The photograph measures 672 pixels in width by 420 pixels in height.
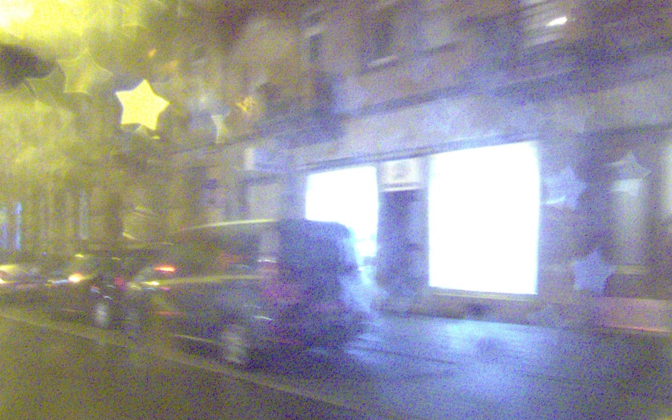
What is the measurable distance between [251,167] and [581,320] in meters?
7.90

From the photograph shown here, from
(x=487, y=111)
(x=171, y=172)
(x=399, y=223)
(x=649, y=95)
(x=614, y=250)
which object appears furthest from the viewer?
(x=171, y=172)

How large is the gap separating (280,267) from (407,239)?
228 inches

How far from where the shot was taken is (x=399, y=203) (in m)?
11.8

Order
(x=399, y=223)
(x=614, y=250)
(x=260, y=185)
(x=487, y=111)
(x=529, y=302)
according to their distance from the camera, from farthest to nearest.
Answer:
(x=260, y=185) > (x=399, y=223) > (x=487, y=111) > (x=529, y=302) > (x=614, y=250)

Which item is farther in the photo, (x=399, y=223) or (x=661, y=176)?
(x=399, y=223)

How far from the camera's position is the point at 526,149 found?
9499 mm

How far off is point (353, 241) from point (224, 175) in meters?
9.25

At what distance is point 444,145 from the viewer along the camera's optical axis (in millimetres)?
10315

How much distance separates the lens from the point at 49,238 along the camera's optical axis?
26.7 m

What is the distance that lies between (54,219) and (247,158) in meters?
16.8

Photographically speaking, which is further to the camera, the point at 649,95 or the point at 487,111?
the point at 487,111

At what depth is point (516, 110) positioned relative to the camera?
926 centimetres

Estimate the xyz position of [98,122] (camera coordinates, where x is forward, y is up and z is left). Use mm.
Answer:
(22841, 3282, 9065)

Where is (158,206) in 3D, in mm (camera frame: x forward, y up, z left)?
(19383, 106, 5847)

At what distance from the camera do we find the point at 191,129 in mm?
17503

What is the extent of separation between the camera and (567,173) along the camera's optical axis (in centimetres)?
853

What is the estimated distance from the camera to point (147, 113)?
19.8 meters

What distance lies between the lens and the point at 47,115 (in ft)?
89.4

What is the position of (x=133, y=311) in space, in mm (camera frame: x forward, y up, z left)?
(9341, -1606, 3235)

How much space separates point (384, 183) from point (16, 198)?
25.2 metres

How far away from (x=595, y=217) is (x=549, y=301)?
4.92 ft
